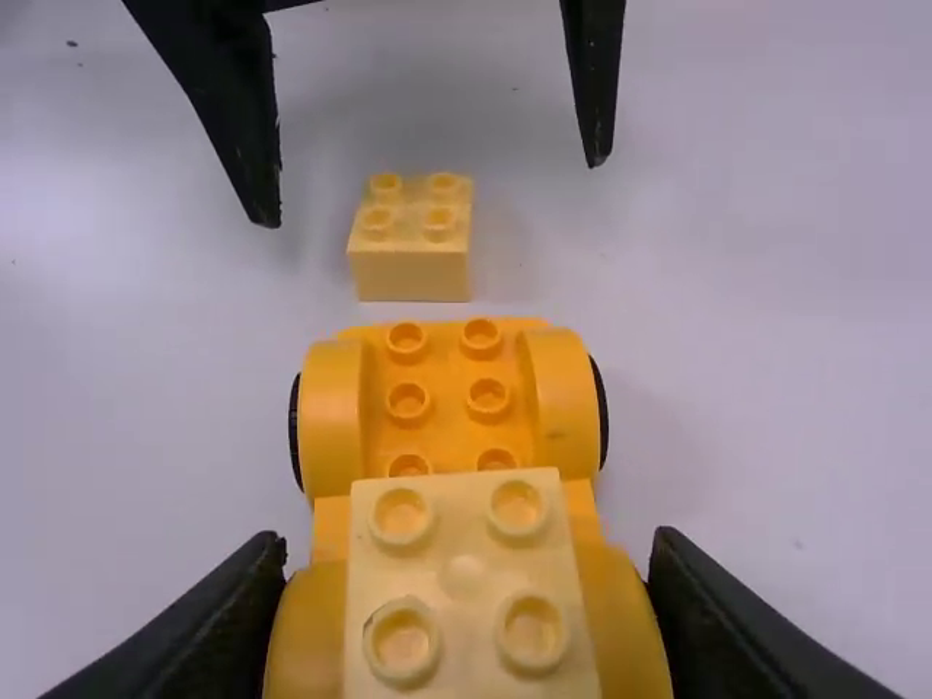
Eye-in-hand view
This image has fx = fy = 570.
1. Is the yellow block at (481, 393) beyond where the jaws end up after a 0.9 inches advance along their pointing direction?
yes
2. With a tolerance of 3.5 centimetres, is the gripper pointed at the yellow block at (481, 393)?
yes
